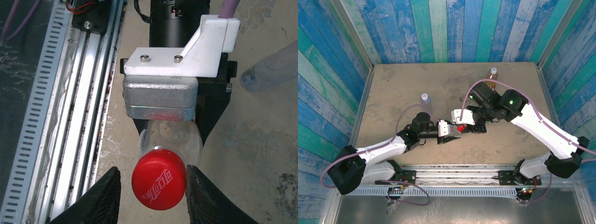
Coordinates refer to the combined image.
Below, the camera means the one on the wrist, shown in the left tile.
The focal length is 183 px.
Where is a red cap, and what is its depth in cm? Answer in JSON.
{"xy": [159, 179], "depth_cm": 9.4}
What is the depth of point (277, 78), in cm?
31.2
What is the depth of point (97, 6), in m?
0.383
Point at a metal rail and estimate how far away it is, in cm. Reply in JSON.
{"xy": [70, 93], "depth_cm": 36.5}
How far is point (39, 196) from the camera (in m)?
0.336
